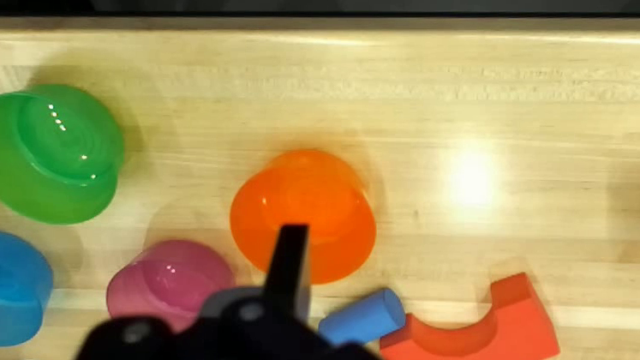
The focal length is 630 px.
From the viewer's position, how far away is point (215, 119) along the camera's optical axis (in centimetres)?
51.7

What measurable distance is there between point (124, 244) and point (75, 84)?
0.158m

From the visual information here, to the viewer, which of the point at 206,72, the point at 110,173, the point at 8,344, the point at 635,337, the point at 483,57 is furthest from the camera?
the point at 8,344

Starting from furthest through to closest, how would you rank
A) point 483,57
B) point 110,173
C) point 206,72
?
point 110,173
point 206,72
point 483,57

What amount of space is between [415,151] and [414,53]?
83 mm

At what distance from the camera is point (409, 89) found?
18.95 inches

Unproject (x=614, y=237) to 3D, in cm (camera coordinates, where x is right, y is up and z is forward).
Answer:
(25.6, -5.0, 52.7)

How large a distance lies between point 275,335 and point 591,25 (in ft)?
1.404

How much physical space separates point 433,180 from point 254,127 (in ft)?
0.506

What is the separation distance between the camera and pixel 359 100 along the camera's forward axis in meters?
0.492

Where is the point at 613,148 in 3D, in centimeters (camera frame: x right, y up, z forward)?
(23.4, 2.5, 48.5)

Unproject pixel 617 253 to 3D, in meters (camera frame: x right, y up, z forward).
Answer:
(0.262, -0.065, 0.535)

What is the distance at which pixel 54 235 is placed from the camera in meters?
0.602

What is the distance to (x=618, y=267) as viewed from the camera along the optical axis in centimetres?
54.3

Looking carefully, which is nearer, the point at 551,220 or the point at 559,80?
the point at 559,80

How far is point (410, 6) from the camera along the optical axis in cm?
140.6

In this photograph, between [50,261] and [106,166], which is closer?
[106,166]

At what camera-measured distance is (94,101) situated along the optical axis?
521 millimetres

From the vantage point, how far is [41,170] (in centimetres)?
55.8

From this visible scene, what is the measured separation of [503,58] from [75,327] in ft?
1.633

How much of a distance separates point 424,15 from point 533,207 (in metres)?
0.185

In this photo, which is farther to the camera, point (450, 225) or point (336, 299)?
point (336, 299)

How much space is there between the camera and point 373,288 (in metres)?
0.589
